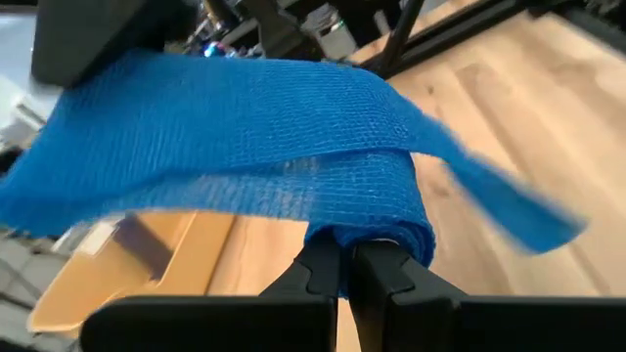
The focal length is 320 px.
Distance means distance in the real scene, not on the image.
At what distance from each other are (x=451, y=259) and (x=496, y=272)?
0.123 feet

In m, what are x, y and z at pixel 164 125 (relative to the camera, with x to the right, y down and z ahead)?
(-0.050, -0.018, 0.104)

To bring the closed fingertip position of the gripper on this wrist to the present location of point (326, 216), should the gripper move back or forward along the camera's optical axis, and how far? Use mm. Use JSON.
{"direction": "back", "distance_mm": 22}

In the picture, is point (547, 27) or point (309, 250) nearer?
point (309, 250)

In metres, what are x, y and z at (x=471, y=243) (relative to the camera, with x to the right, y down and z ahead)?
(0.141, 0.059, 0.285)

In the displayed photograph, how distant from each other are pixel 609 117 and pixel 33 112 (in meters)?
4.978

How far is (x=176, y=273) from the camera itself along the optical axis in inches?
15.26

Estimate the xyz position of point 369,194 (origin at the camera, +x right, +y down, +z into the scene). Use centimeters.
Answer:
(1.5, 0.4, 9.1)

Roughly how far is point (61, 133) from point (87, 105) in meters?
0.013

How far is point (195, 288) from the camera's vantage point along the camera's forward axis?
411mm

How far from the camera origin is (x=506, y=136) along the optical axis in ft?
1.124

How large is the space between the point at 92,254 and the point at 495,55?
0.625 metres

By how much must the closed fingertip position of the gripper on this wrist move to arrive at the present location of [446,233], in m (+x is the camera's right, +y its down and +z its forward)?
(0.116, 0.033, 0.195)

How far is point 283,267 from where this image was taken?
15.39 inches

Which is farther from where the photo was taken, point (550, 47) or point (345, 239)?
point (550, 47)

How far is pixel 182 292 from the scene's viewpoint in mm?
392

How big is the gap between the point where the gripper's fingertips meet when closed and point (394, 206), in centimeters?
2.7

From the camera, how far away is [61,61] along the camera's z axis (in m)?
0.105

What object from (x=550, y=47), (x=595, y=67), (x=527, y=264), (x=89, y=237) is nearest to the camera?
(x=527, y=264)

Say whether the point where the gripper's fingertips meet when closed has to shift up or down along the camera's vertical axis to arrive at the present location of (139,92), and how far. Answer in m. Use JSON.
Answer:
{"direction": "up", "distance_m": 0.050}

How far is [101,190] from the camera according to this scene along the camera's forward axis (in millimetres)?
95

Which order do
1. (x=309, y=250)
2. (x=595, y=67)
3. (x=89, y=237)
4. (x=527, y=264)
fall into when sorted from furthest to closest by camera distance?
(x=89, y=237), (x=595, y=67), (x=527, y=264), (x=309, y=250)

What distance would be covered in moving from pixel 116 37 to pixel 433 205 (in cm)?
30.6

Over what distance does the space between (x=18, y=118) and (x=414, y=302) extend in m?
4.893

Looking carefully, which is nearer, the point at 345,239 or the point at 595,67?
the point at 345,239

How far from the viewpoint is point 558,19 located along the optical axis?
1.391ft

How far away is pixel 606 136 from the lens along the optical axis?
283 millimetres
